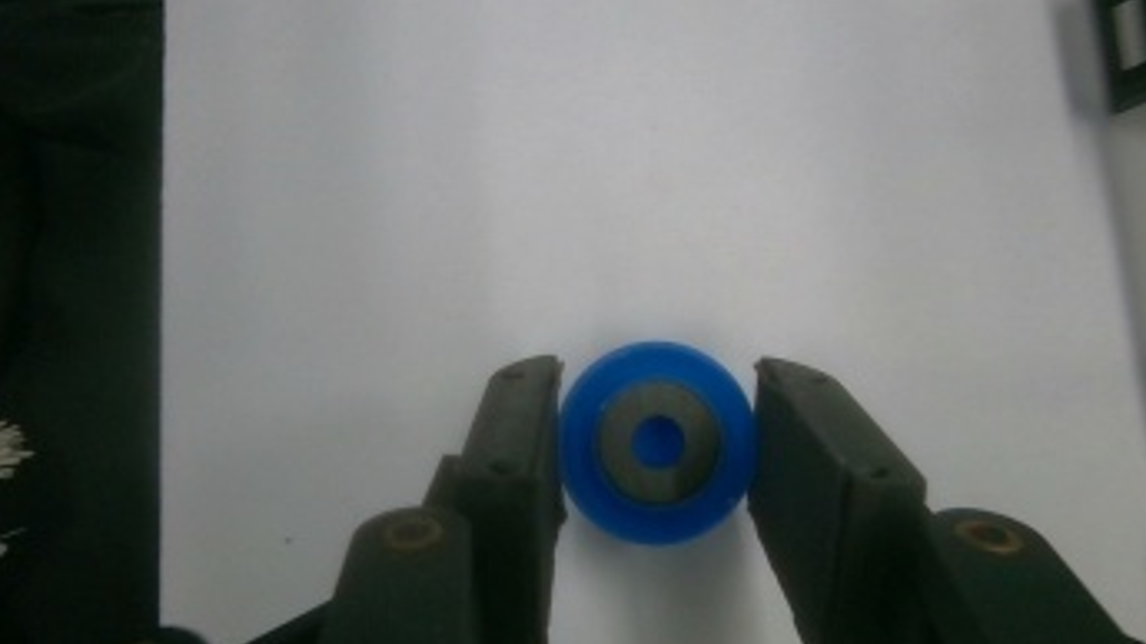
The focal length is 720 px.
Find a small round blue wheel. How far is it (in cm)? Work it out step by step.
Position in the image: (656, 439)
Endpoints: (657, 343), (657, 542)
Apparent size = 542 − 343 = 199 px
Physical size ≈ 2.5 cm
Depth = focal length × physical size / apparent size = 720 × 2.5 / 199 = 9.0 cm
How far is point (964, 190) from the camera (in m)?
0.13
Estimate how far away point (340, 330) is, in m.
0.13
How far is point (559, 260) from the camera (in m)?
0.13
